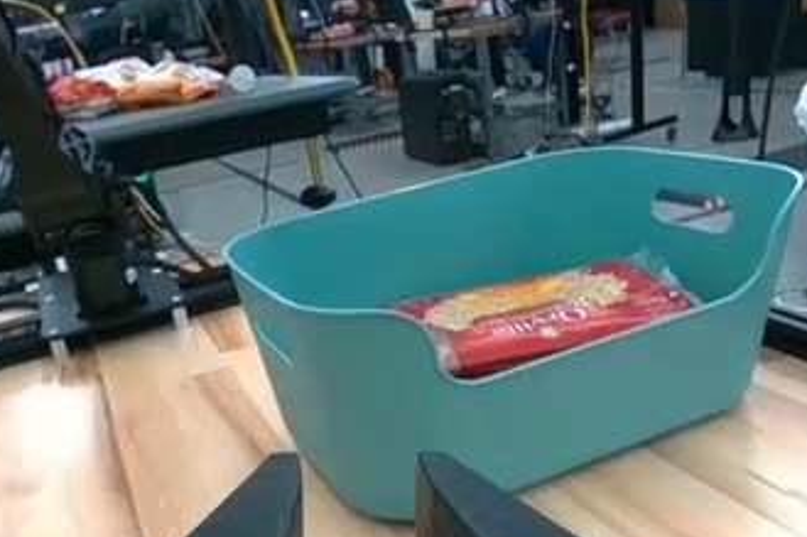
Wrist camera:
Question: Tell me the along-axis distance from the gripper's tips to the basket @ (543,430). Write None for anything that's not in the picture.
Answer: 23.1 cm

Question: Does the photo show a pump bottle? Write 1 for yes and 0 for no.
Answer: 0

